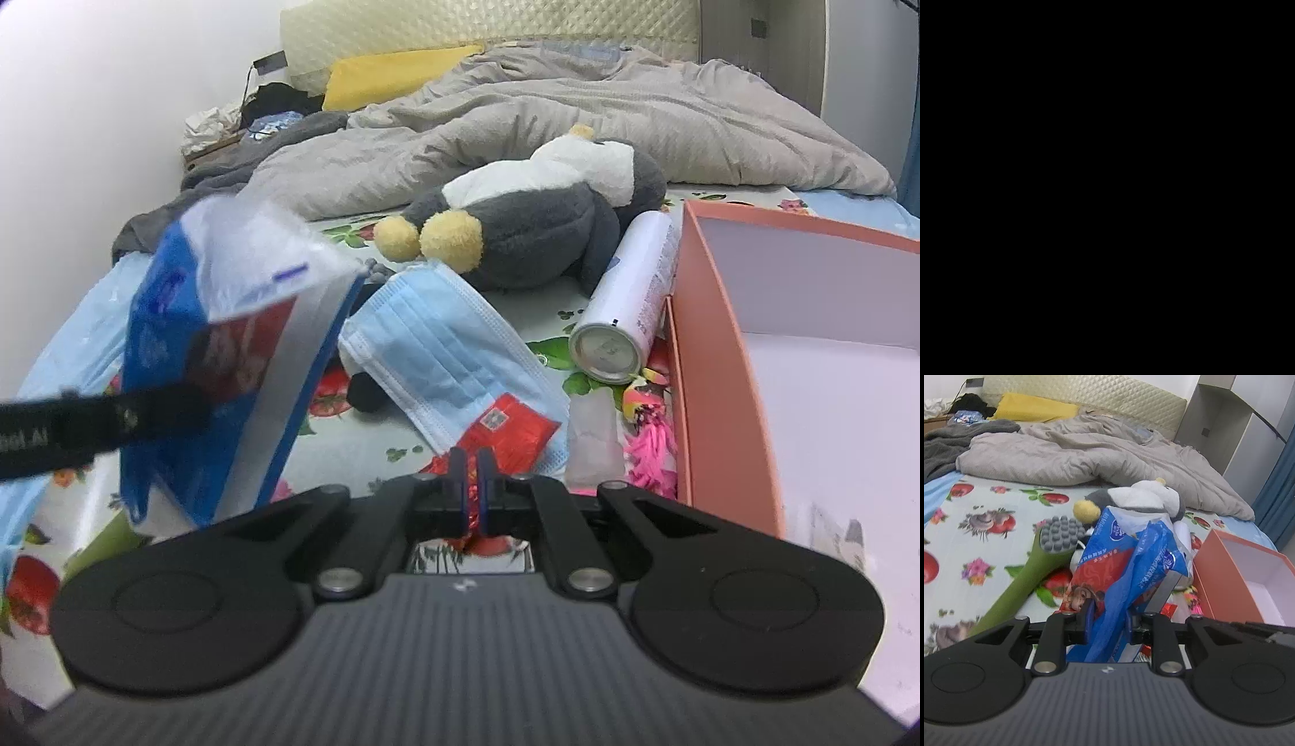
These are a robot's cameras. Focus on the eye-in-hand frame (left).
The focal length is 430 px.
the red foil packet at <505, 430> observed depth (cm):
26.9
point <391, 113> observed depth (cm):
75.3
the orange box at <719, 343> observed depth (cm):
18.5
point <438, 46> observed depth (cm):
144.6
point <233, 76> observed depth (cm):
151.1
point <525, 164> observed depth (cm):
37.2
